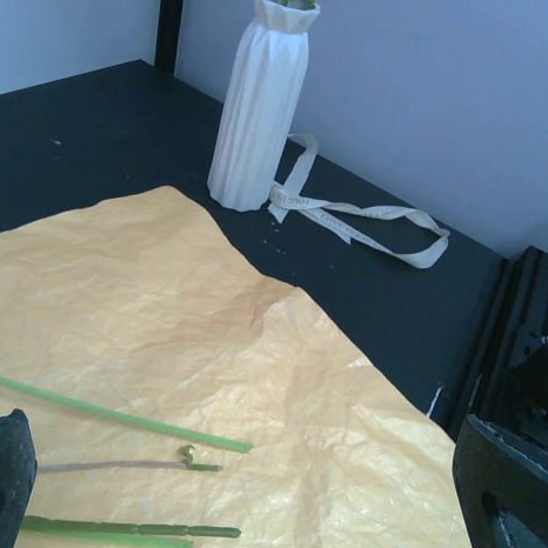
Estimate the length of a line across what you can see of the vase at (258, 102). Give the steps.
True size ≈ 7.7 cm
Endpoints: (226, 94), (293, 111)
Apparent size = sqrt((293 - 226)^2 + (111 - 94)^2) = 69 px
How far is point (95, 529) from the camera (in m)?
0.309
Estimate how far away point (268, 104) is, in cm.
49.5
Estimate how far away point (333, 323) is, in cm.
46.5
